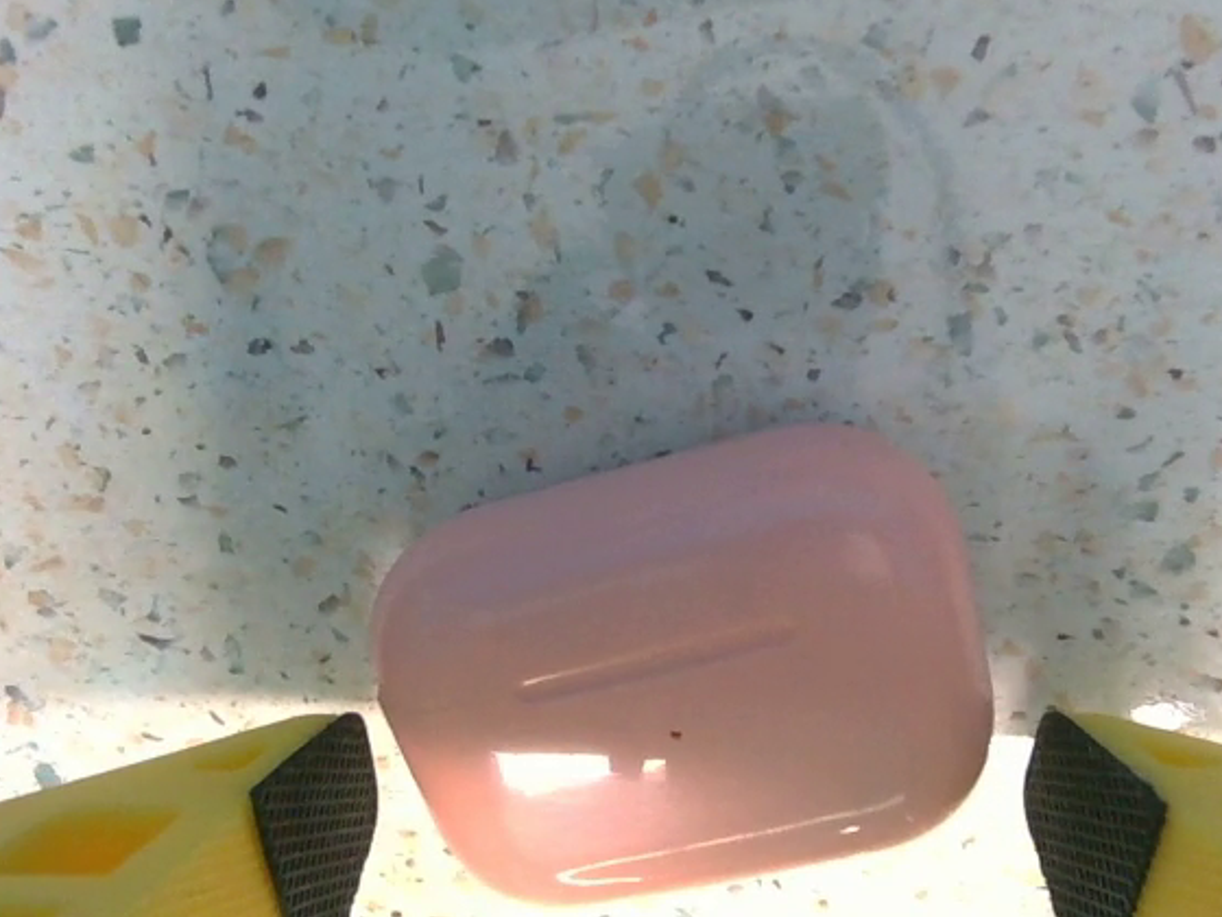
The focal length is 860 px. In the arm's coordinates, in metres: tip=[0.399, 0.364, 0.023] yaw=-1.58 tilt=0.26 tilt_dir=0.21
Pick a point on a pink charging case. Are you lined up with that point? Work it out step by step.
Pink charging case: pixel (699, 667)
Where the gripper would land: (698, 758)
Offset right in the image ≈ 0.000 m
Offset up in the image ≈ 0.015 m
Image right, in the arm's axes = (cos(yaw), sin(yaw)) = (cos(-1.58), sin(-1.58)) = (-0.009, -1.000)
Image up, in the arm's axes = (-sin(yaw), cos(yaw)) = (1.000, -0.009)
Move = offset right × image right + offset up × image up = 0.000 × (-0.009, -1.000) + 0.015 × (1.000, -0.009) = (0.015, 0.000) m
Goal = tip + move = (0.399, 0.364) + (0.015, 0.000) = (0.414, 0.364) m
Length of the move = √(0.015² + 0.000²) = 0.015 m
Lined up (within 0.02 m)? 0.015 < 0.02, so yes
